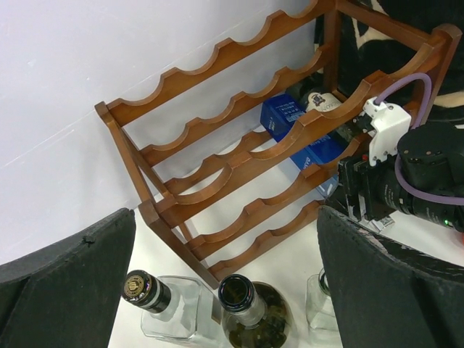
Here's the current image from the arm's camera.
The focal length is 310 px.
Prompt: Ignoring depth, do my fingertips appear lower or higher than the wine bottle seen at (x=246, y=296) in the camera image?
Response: The fingertips are higher in the camera image.

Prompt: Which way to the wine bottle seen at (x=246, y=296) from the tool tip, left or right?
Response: The wine bottle seen at (x=246, y=296)? right.

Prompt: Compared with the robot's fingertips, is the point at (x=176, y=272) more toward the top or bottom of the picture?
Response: The point at (x=176, y=272) is nearer the bottom of the picture than the robot's fingertips.

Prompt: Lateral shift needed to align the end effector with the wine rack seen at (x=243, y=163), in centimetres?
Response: Probably 1.9 cm right.

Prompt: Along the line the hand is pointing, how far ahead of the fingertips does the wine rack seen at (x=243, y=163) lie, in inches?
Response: Still 5.7 in.

